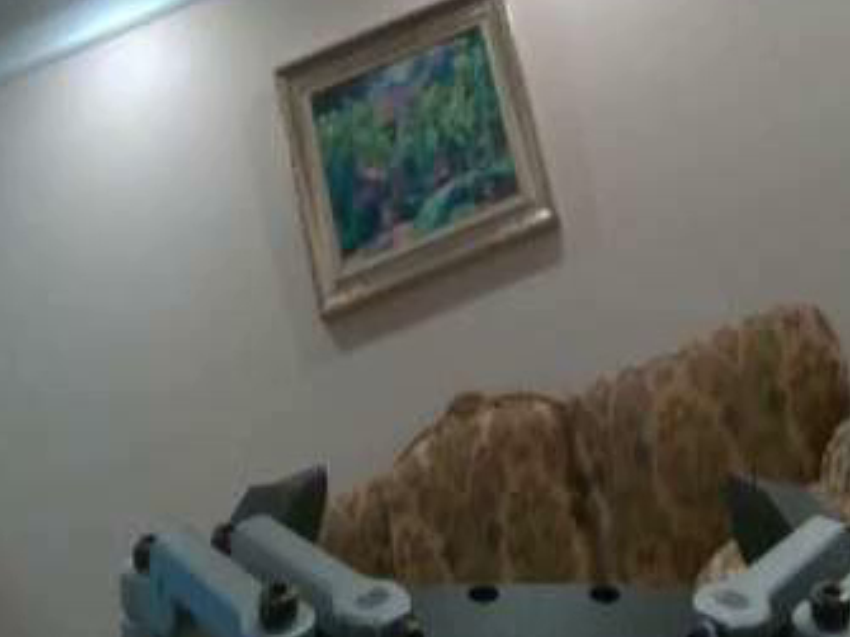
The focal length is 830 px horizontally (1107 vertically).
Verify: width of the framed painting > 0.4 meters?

Yes

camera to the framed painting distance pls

2.77 meters

